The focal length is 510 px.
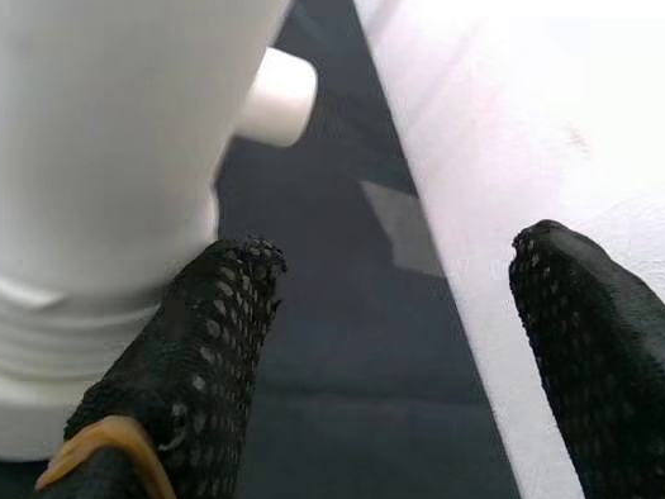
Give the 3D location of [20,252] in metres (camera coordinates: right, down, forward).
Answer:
(-0.042, 0.000, 0.070)

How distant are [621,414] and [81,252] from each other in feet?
0.239

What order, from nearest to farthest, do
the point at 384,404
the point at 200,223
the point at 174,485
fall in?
1. the point at 174,485
2. the point at 200,223
3. the point at 384,404

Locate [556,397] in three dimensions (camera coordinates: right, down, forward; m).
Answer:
(0.033, 0.022, 0.076)

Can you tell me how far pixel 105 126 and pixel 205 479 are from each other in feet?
0.142

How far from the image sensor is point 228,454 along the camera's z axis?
0.217 ft

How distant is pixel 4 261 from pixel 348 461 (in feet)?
0.364

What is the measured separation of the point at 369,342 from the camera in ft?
0.614

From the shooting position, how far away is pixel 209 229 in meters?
0.084

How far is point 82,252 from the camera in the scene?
0.071m

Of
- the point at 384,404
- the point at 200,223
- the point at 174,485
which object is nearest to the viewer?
the point at 174,485

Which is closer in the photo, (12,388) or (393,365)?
(12,388)

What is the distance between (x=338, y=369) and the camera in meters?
0.172

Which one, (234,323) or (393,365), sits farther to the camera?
(393,365)

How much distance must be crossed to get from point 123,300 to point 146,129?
1.11 inches

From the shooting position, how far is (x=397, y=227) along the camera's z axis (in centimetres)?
24.6

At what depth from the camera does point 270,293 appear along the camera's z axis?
0.093 metres

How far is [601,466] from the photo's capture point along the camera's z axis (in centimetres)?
6.4

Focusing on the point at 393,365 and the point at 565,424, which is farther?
the point at 393,365

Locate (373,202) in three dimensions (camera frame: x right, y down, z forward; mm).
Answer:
(20, -23, 251)

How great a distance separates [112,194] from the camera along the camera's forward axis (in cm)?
6.8

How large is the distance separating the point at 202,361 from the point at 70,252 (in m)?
0.025

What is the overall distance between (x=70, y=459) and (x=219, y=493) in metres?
0.018
